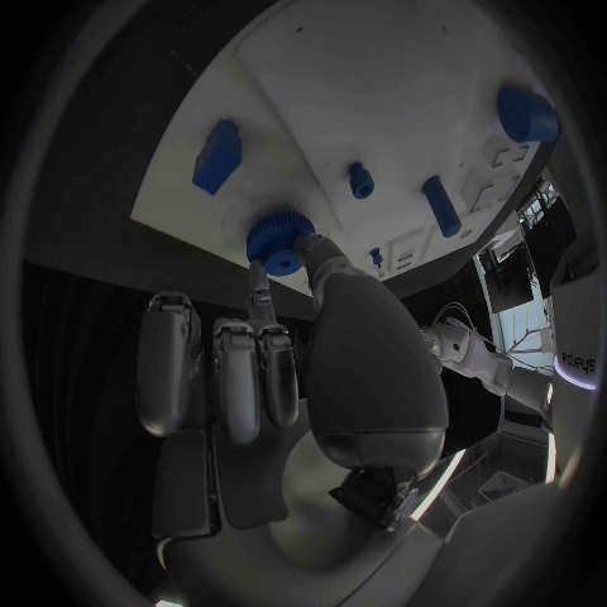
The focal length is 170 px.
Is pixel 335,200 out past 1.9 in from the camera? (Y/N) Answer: Y
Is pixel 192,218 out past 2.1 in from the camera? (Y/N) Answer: Y
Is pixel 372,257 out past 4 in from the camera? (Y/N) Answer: Y
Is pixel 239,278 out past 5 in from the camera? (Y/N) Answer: Y
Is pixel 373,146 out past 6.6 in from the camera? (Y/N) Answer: N
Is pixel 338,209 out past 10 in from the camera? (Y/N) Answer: N
